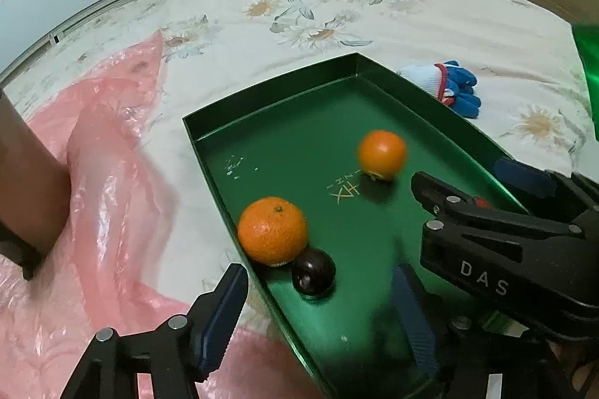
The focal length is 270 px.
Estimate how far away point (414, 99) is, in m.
0.256
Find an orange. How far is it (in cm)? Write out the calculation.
Location: (271, 228)
Opposite edges: (255, 201), (289, 261)
Size in the image = sqrt((289 - 255)^2 + (261 - 201)^2) = 69 px
Real size: about 4.2 cm
Distance = focal length * real size / size in the image = 270 * 4.2 / 69 = 16.4 cm
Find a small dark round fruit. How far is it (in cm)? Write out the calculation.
Location: (312, 267)
Opposite edges: (313, 248), (313, 297)
Size in the image = 297 - 248 = 49 px
Real size: about 3.0 cm
Distance = focal length * real size / size in the image = 270 * 3.0 / 49 = 16.5 cm
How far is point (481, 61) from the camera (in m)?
0.318
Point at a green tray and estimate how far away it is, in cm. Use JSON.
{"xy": [286, 137], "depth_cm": 25.2}
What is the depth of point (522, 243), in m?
0.074
